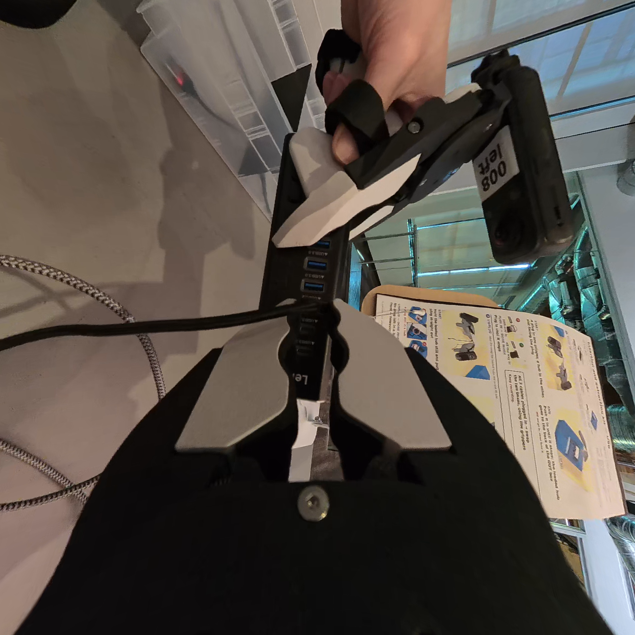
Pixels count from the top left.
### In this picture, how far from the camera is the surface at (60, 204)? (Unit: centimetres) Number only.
17.4

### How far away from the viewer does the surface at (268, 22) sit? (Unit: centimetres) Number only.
33.6

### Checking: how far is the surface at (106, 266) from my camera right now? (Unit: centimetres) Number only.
19.8

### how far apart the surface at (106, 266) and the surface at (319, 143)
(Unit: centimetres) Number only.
17.6

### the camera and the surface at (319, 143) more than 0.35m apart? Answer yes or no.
no

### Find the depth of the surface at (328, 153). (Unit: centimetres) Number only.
15.2

